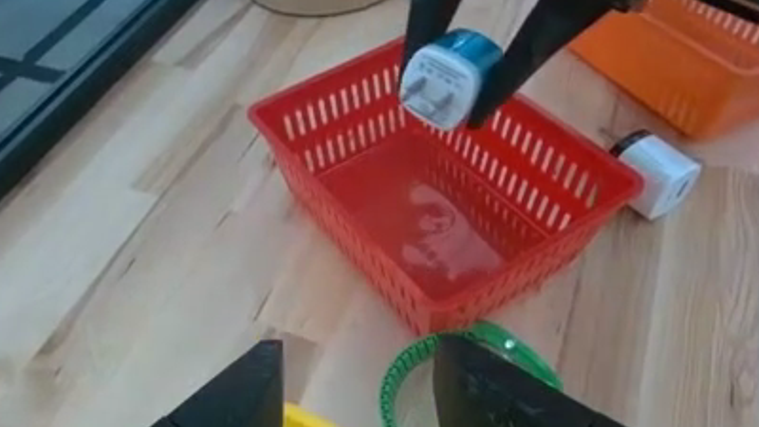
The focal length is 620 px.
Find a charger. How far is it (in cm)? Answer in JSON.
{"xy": [452, 74], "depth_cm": 23.9}
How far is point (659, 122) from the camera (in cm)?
35.3
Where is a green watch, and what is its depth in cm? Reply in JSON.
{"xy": [410, 405], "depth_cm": 26.3}
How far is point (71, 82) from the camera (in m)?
0.42
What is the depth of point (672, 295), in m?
0.28
